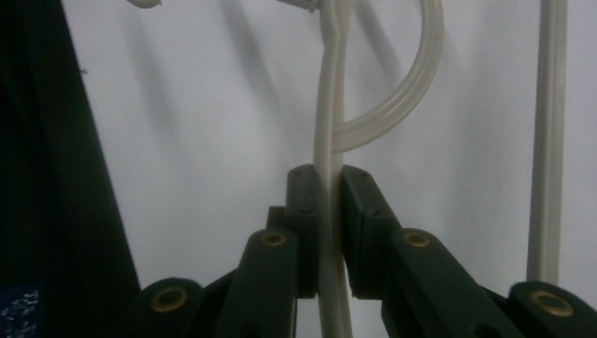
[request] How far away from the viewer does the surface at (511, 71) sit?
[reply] 16.5 cm
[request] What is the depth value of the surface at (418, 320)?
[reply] 5.3 cm
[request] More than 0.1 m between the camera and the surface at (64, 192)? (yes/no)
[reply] yes
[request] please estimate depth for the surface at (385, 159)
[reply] 15.7 cm
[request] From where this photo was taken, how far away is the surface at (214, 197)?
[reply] 15.5 cm
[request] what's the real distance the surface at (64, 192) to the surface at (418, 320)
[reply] 21.1 cm
